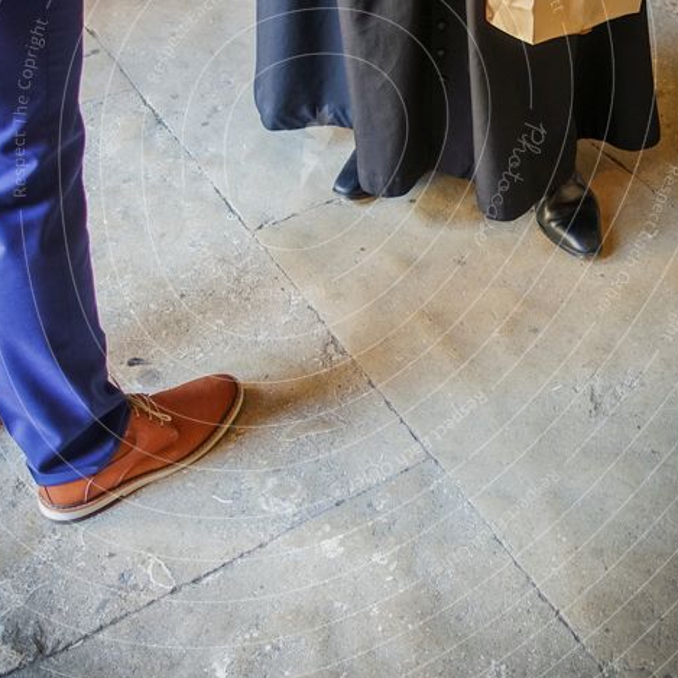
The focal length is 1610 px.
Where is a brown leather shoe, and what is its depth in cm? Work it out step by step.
Location: (152, 444)
Endpoints: (46, 516), (239, 383)
Apparent size = √((239 − 46)² + (516 − 383)²) = 234 px
Physical size ≈ 27.0 cm
Depth = focal length × physical size ÷ apparent size = 1610 × 27.0 ÷ 234 = 185.8 cm
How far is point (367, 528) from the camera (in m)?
1.811
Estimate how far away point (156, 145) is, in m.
2.385
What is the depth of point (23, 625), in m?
1.731
